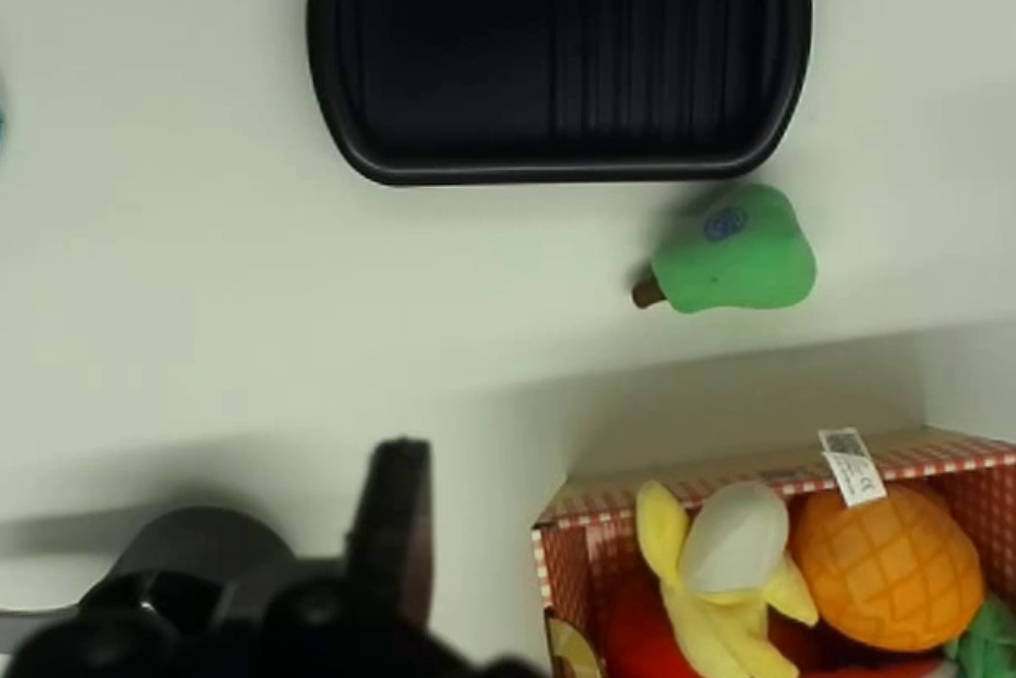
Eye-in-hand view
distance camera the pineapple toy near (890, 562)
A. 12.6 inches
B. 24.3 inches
B. 24.3 inches
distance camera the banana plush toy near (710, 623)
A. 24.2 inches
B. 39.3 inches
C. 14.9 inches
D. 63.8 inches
A. 24.2 inches
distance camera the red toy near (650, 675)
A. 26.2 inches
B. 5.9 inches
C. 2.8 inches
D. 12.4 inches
A. 26.2 inches
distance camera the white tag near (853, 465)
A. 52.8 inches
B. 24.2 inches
B. 24.2 inches
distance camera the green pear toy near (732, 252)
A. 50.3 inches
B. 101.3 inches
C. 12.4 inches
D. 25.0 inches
D. 25.0 inches
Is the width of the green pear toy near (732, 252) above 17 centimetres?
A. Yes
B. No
B. No
